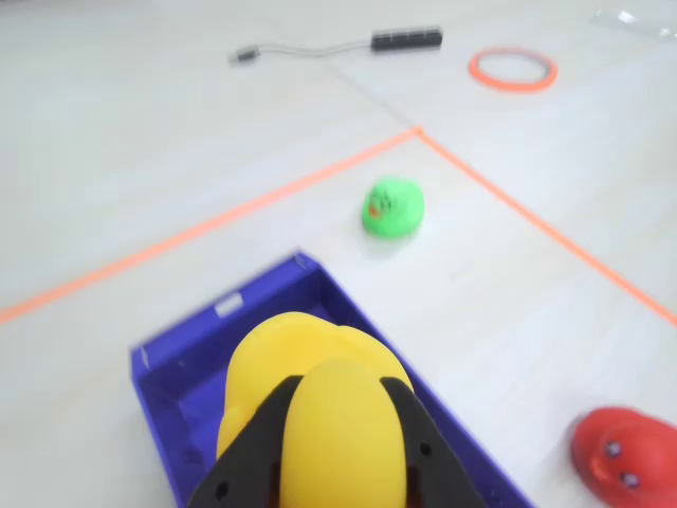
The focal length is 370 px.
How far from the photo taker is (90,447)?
0.23 metres

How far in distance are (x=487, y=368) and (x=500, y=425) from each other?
0.04 meters

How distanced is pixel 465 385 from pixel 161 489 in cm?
19.5

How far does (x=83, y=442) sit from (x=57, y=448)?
1.6cm

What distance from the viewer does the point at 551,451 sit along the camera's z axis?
0.21m

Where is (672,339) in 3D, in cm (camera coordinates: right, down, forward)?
(25.7, 4.3, 25.4)

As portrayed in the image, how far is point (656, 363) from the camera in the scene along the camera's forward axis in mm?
244

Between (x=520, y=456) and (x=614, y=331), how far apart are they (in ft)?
0.41

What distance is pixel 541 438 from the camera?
0.21m

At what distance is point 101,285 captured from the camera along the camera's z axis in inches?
11.74

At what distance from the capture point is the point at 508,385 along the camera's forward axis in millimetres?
238

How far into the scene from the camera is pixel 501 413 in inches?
8.92

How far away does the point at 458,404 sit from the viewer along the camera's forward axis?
23.1cm

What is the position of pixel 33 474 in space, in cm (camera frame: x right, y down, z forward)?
(-16.6, 11.8, 21.9)

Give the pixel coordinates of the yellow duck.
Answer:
[318,386]

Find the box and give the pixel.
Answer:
(181, 402)
